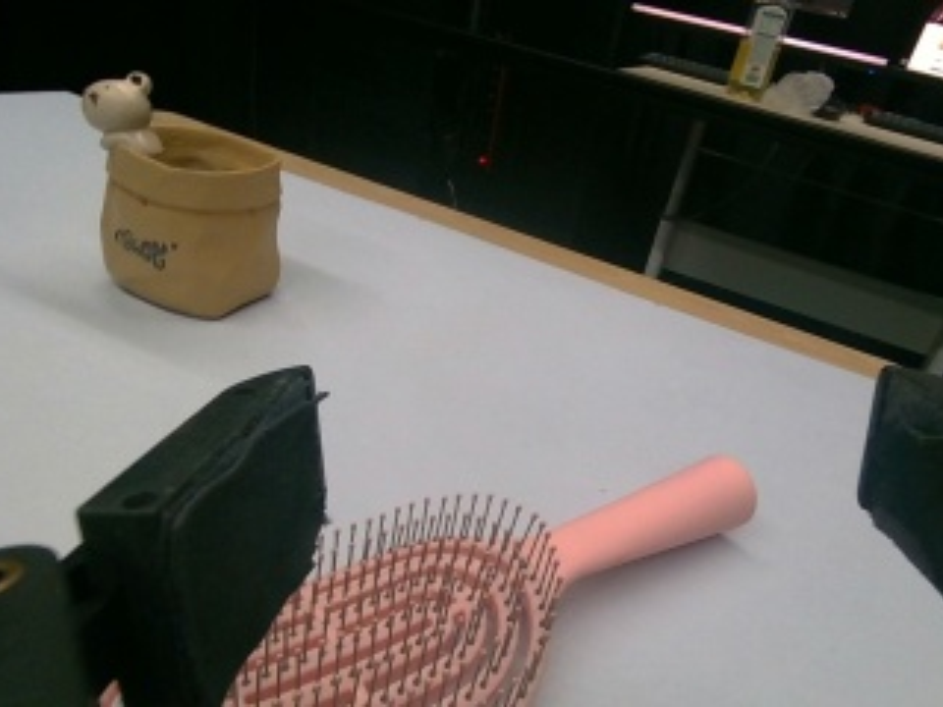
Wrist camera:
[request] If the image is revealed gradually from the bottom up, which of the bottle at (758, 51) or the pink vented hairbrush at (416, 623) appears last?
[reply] the bottle
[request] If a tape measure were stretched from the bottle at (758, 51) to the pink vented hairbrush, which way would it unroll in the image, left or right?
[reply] left
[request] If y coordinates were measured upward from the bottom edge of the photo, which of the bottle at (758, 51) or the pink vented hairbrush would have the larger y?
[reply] the bottle
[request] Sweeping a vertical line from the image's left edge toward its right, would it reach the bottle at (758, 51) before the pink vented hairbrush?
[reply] no
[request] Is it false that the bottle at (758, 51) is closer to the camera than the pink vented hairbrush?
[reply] yes
